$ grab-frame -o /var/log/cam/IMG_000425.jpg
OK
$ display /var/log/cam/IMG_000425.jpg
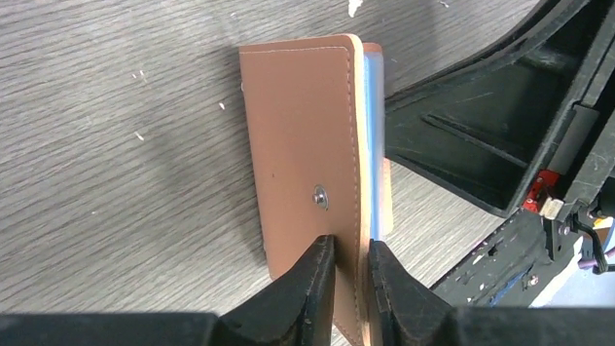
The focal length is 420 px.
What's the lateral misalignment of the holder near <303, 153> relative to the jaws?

About 1.5 cm left.

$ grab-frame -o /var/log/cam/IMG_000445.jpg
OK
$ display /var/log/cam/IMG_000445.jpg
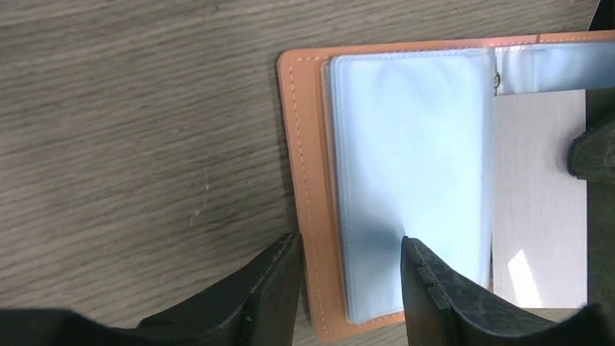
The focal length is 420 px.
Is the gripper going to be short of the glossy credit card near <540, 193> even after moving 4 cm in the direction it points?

nope

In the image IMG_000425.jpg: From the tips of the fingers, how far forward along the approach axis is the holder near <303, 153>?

About 2.3 cm.

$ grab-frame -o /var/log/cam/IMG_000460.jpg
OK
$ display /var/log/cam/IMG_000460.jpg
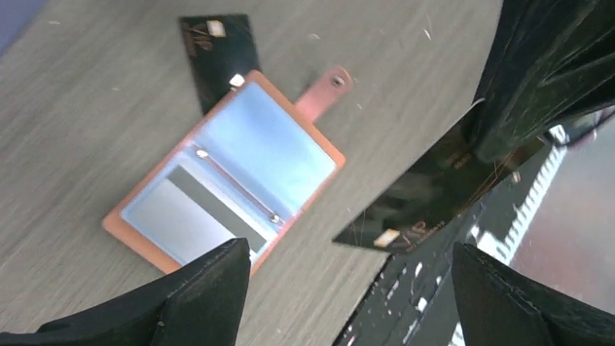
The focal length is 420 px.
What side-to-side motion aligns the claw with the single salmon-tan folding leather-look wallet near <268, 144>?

Close to 6.4 cm left.

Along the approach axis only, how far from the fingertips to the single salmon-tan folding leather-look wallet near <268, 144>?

I'd say 15.9 cm.

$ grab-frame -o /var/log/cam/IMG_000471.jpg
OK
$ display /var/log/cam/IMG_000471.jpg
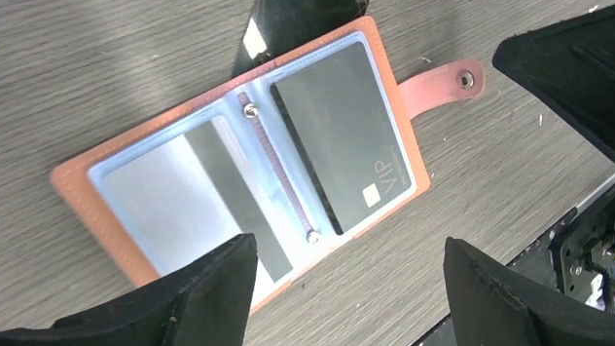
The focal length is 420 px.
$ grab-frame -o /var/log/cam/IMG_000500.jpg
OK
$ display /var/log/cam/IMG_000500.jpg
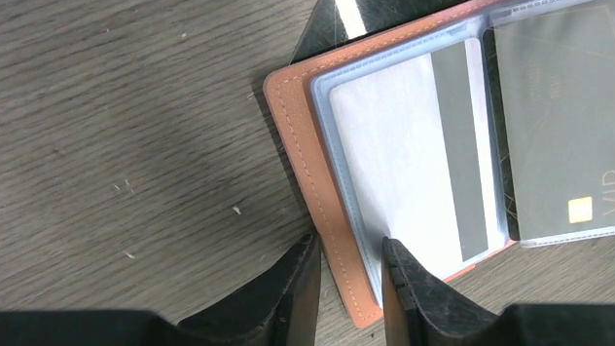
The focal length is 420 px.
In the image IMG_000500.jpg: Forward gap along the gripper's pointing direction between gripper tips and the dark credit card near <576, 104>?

The dark credit card near <576, 104>: 3.1 cm.

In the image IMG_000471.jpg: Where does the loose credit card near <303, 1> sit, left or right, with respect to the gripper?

For the loose credit card near <303, 1>, it's left.

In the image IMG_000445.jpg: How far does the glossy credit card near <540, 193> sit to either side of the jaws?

Roughly 7.6 cm right for the glossy credit card near <540, 193>.

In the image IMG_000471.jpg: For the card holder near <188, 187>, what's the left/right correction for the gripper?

Close to 6.8 cm left.

